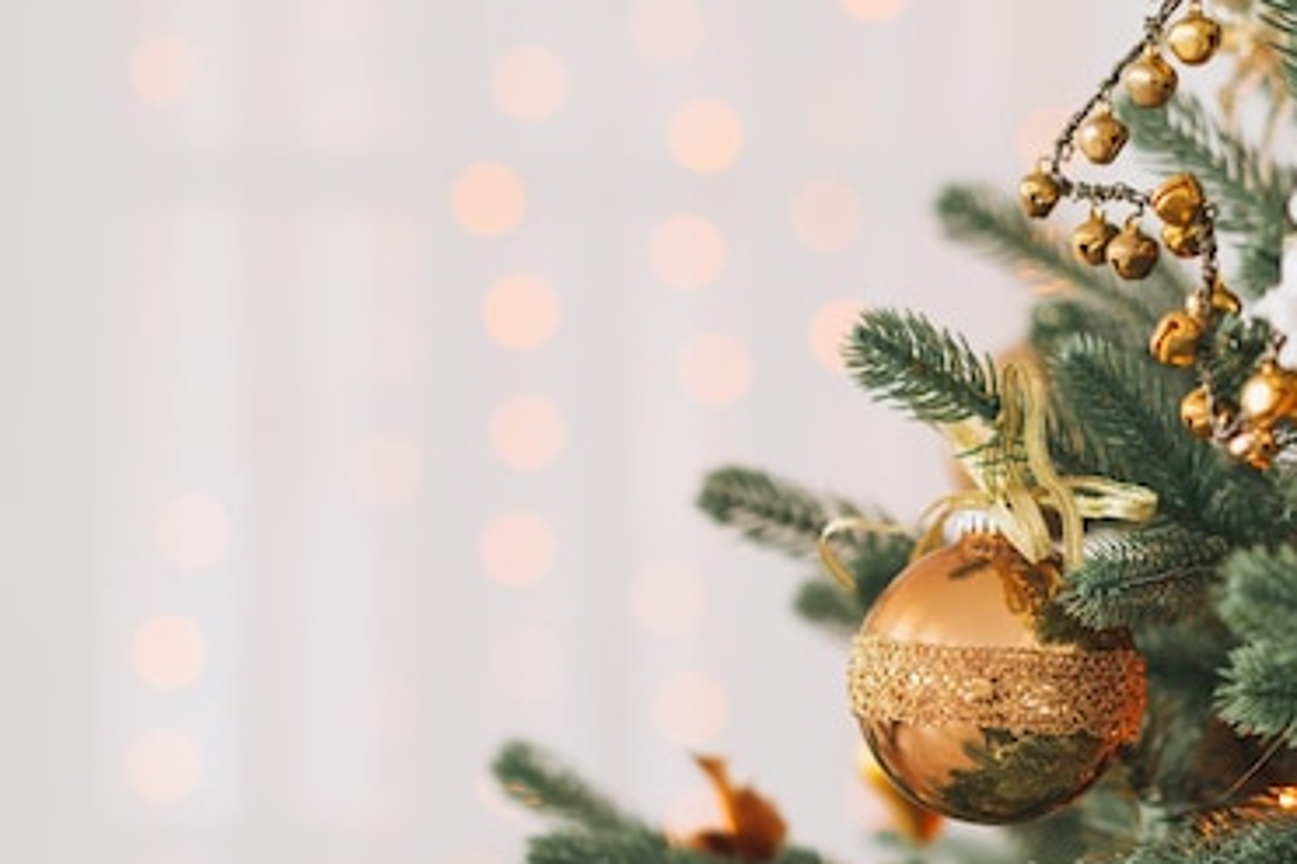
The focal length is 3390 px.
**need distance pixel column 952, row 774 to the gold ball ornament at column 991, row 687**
1.1 inches

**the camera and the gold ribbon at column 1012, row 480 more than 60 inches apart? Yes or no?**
No

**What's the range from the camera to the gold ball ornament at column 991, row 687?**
34.2 inches

